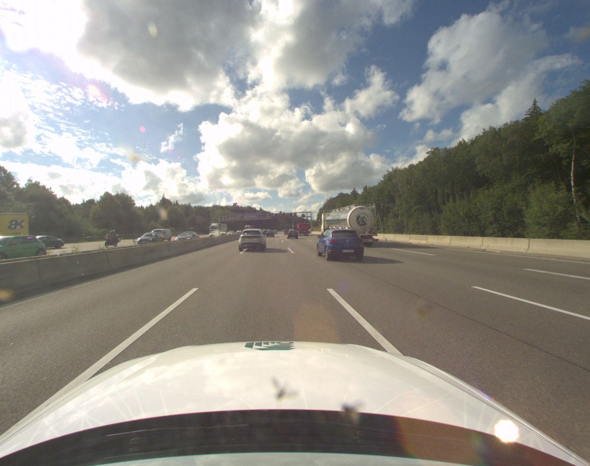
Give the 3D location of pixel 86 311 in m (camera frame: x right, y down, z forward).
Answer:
(-4.01, 1.49, 5.37)

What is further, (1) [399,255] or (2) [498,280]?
(1) [399,255]

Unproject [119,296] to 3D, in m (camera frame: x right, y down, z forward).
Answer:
(-4.18, 1.49, 6.69)

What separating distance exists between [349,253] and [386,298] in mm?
6426

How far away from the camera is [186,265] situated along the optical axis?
13.1 m

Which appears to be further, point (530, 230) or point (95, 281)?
point (530, 230)

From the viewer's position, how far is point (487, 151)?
52326 millimetres

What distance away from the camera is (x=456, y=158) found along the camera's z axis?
5923cm

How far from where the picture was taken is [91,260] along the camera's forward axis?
10.1m

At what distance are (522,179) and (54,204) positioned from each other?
249 feet

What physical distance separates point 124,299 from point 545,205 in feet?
132

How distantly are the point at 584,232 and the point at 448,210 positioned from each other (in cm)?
2176

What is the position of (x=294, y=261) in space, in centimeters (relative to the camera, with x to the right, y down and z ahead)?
(-10, 135, 1423)

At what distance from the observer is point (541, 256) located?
16.0 m

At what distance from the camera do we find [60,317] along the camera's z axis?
5034 mm

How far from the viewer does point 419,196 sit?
65.2 m

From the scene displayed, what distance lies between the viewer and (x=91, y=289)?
291 inches

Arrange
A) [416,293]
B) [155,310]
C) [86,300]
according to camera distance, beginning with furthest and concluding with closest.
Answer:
[416,293], [86,300], [155,310]

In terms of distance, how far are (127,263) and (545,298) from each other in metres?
13.8

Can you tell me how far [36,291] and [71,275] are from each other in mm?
1732

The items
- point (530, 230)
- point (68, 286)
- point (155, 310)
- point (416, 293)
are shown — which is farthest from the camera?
point (530, 230)

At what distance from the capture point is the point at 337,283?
8522mm

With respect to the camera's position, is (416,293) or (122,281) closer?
(416,293)
